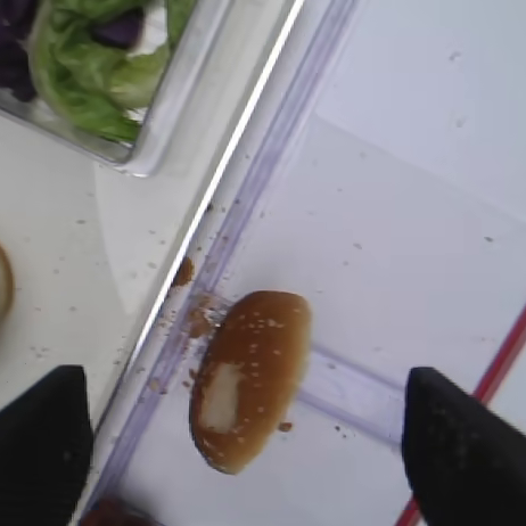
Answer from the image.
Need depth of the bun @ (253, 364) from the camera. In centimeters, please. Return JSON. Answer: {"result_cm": 23.8}
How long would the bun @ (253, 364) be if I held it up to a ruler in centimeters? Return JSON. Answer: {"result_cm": 8.2}
